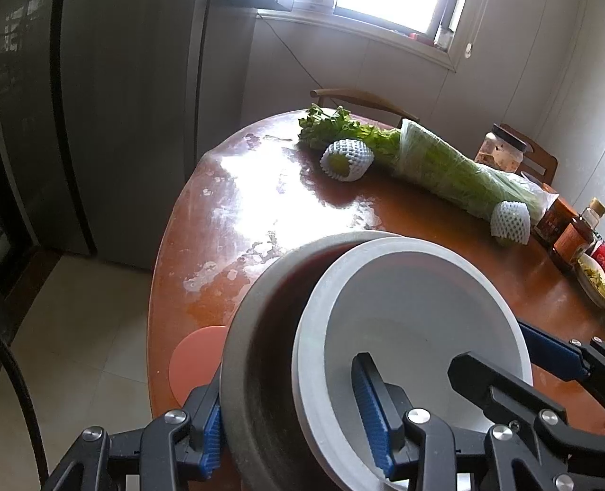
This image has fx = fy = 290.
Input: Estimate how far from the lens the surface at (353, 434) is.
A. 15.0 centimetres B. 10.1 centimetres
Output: B
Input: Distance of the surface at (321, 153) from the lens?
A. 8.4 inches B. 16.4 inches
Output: B
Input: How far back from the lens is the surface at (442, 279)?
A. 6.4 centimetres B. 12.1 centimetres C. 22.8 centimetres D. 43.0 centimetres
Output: B
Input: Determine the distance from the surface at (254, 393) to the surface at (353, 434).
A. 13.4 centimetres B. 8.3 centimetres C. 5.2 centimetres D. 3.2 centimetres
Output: C
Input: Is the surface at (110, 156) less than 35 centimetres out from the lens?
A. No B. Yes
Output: A
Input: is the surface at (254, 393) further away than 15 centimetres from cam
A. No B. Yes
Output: A
